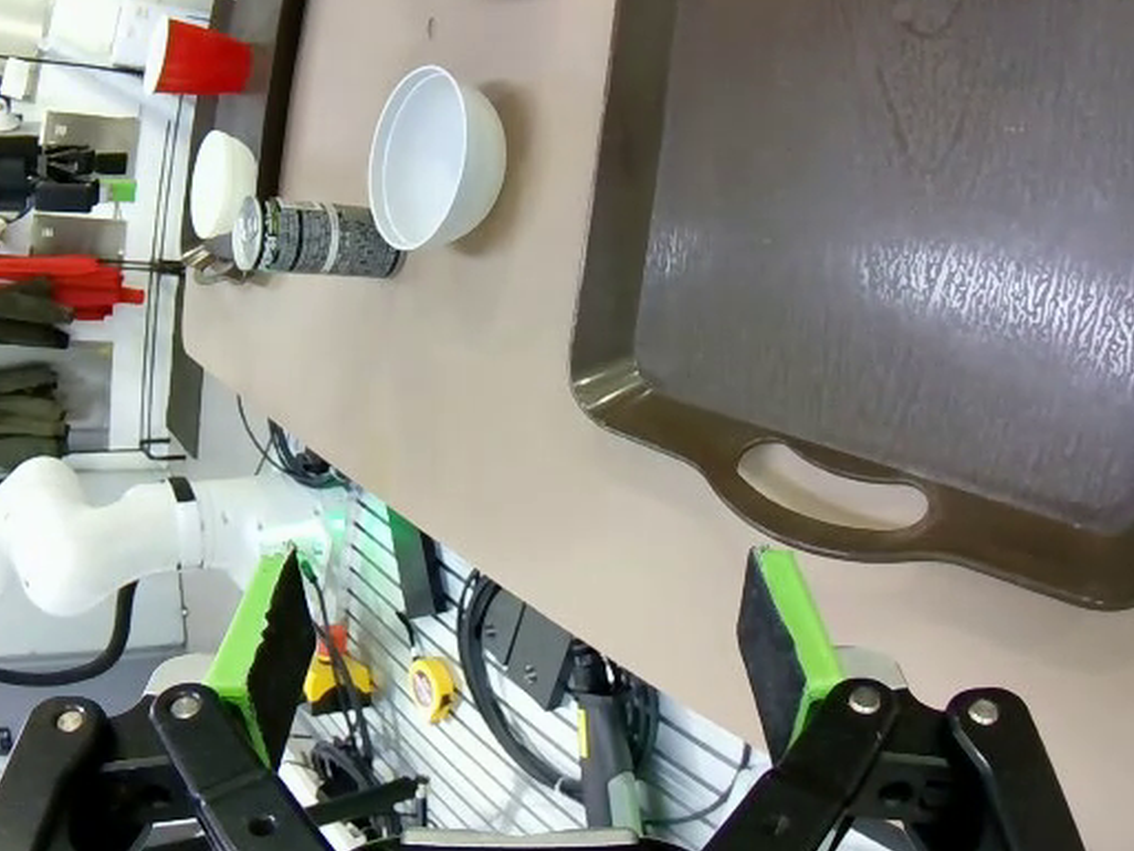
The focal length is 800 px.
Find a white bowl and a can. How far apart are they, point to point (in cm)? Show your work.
White bowl: pixel (224, 175), depth ~ 77.0 cm
Can: pixel (277, 237), depth ~ 51.6 cm
Offset in the image plane ~ 16.6 cm
Depth offset = 77.0 - 51.6 = 25.4 cm
Straight-line distance = sqrt(offset in the image plane**2 + depth offset**2) = sqrt(16.6**2 + 25.4**2) = 30.3 cm
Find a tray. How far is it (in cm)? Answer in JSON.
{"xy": [896, 215], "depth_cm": 28.1}
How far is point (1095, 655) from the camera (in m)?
0.210
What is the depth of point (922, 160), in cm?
27.1
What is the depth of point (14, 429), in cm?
346.6
